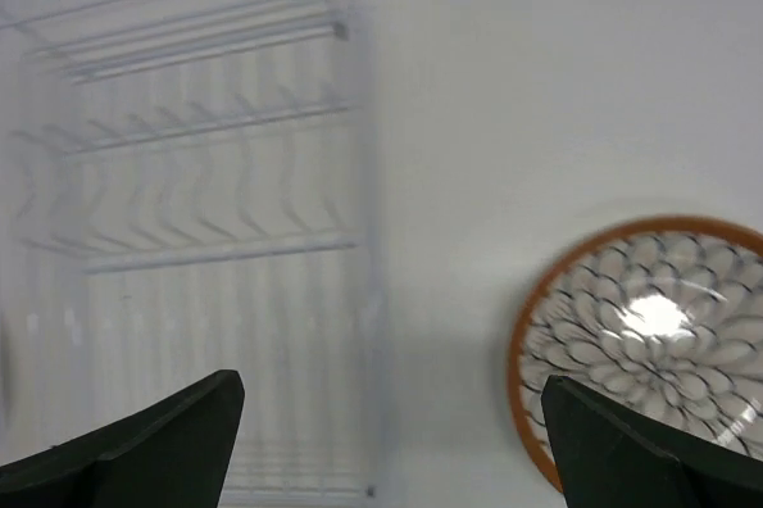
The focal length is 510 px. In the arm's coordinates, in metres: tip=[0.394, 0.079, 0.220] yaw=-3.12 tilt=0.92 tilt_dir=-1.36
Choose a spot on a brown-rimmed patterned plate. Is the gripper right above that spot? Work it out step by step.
Brown-rimmed patterned plate: at (668, 313)
Spot straight below the gripper: (466, 355)
Gap right in the picture ≈ 0.138 m
Gap up in the picture ≈ 0.029 m
Picture right, in the arm's axes = (cos(yaw), sin(yaw)) = (cos(-3.12), sin(-3.12)) = (-1.000, -0.022)
Picture up, in the arm's axes = (-sin(yaw), cos(yaw)) = (0.022, -1.000)
Move = gap right · picture right + gap up · picture up = 0.138 · (-1.000, -0.022) + 0.029 · (0.022, -1.000) = (-0.137, -0.032) m
Goal = tip + move = (0.394, 0.079) + (-0.137, -0.032) = (0.257, 0.047) m
Length of the move = √((-0.137)² + (-0.032)²) = 0.141 m
Lined up (within 0.02 m)? 0.141 ≥ 0.02, so no
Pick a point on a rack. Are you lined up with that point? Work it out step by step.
Rack: at (178, 193)
Spot straight below the gripper: (466, 355)
Gap right in the picture ≈ -0.236 m
Gap up in the picture ≈ 0.136 m
Picture right, in the arm's axes = (cos(yaw), sin(yaw)) = (cos(-3.12), sin(-3.12)) = (-1.000, -0.022)
Picture up, in the arm's axes = (-sin(yaw), cos(yaw)) = (0.022, -1.000)
Move = gap right · picture right + gap up · picture up = -0.236 · (-1.000, -0.022) + 0.136 · (0.022, -1.000) = (0.239, -0.131) m
Goal = tip + move = (0.394, 0.079) + (0.239, -0.131) = (0.633, -0.052) m
Length of the move = √(0.239² + (-0.131)²) = 0.273 m
Lined up (within 0.02 m)? 0.273 ≥ 0.02, so no
